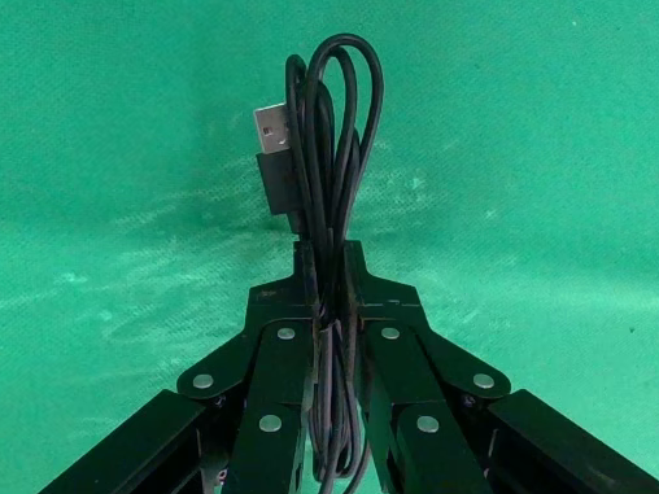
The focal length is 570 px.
shallower of pixel (557, 174) and pixel (362, 301) ... pixel (362, 301)
pixel (201, 416) z distance from camera ... 9.2 centimetres
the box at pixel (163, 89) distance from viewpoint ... no box in view
the flat USB plug at pixel (270, 136) distance from lens ... 15.2 centimetres
